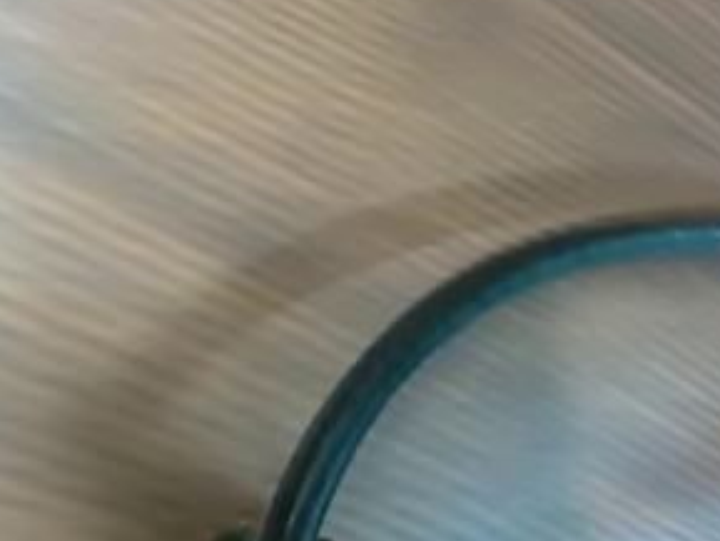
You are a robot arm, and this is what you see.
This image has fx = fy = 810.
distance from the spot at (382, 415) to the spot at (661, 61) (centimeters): 7.1
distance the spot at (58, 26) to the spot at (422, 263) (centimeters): 5.7
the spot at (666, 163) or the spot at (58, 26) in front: spot at (58, 26)
